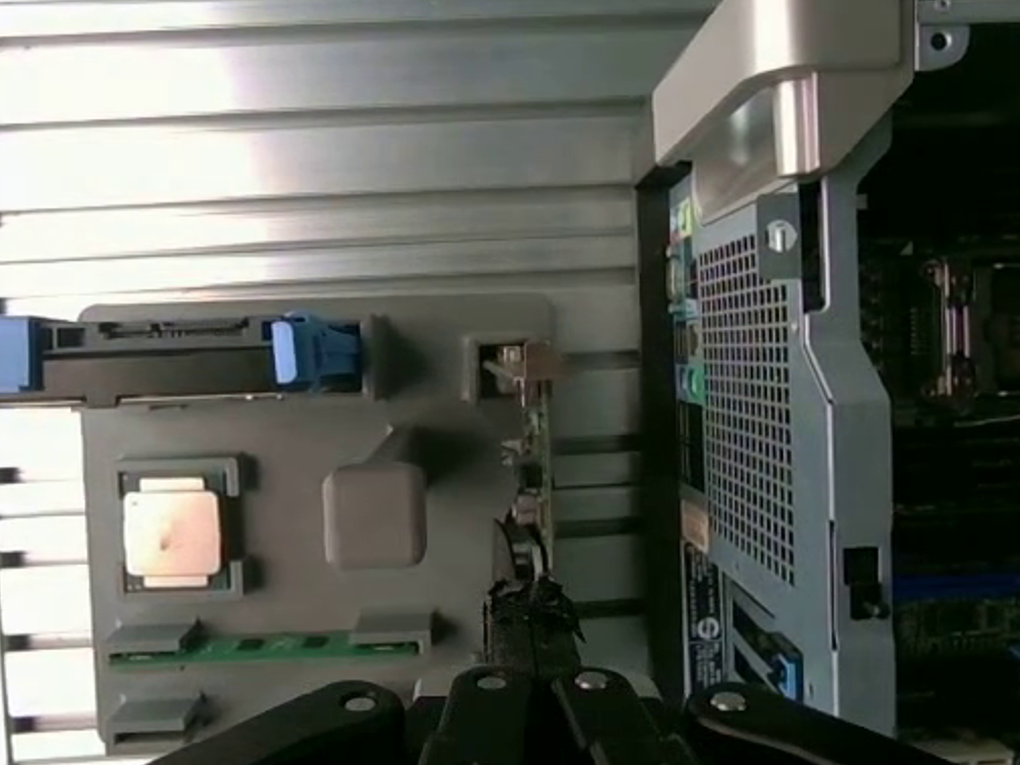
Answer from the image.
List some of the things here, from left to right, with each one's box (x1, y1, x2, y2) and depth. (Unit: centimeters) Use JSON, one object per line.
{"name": "gray parts tray", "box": [83, 295, 552, 751], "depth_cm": 23.4}
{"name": "green RAM module", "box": [109, 631, 419, 668], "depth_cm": 35.9}
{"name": "CPU processor", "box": [119, 459, 243, 595], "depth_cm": 35.5}

